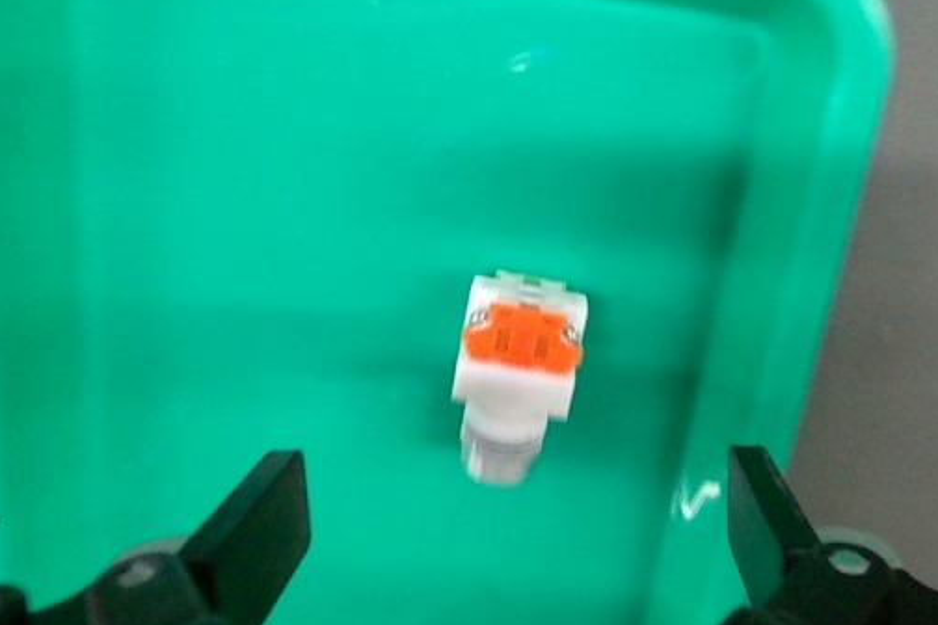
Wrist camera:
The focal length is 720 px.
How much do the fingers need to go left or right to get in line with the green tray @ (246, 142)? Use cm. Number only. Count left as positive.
+9.1
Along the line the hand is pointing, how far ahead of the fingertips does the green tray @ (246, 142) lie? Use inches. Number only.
2.8
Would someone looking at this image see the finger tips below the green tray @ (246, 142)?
yes
